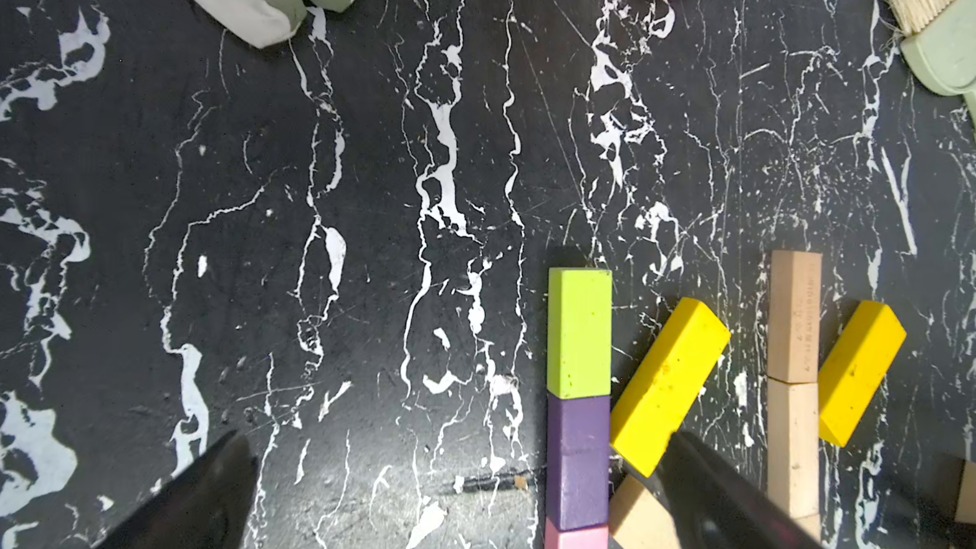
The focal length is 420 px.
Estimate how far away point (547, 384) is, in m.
0.223
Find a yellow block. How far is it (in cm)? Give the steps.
Pixel: (662, 389)
Edge pixels: (623, 456), (710, 311)
Size in pixels = √((710 − 623)² + (456 − 311)²) = 169 px
Actual size ≈ 9.0 cm
Distance from the camera = focal length × actual size / size in pixels = 420 × 9.0 / 169 = 22.4 cm
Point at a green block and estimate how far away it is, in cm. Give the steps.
Pixel: (579, 288)
Edge pixels: (547, 333), (610, 334)
Size in pixels = √((610 − 547)² + (334 − 333)²) = 63 px
Actual size ≈ 3.3 cm
Distance from the camera = focal length × actual size / size in pixels = 420 × 3.3 / 63 = 22.0 cm
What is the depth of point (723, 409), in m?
0.259
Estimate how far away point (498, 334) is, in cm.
21.6
